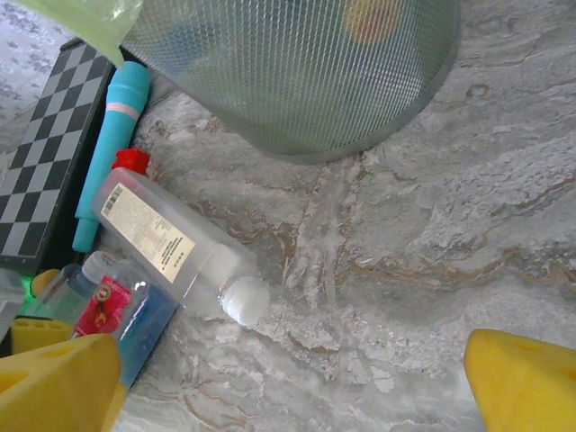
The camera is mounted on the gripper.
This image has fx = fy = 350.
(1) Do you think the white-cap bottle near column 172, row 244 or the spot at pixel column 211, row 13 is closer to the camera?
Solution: spot at pixel column 211, row 13
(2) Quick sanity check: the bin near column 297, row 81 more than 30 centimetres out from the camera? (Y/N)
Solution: N
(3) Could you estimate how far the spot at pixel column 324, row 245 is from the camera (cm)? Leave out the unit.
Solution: 26.4
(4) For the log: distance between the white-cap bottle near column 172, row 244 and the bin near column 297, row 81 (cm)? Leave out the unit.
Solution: 14.6
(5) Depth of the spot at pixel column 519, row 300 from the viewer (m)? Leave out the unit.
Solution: 0.195
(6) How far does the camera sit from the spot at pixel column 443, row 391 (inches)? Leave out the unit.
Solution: 7.8
